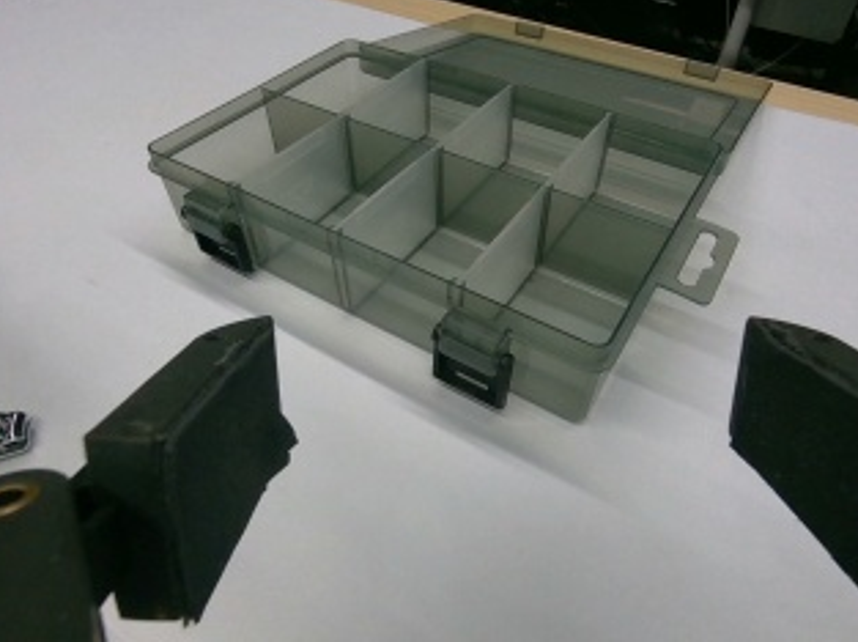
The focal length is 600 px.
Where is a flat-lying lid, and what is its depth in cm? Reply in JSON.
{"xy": [700, 100], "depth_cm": 34.6}
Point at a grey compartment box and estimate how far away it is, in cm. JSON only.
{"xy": [461, 174], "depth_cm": 23.9}
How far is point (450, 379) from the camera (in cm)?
20.1
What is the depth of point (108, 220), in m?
0.27
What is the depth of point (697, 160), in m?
0.25
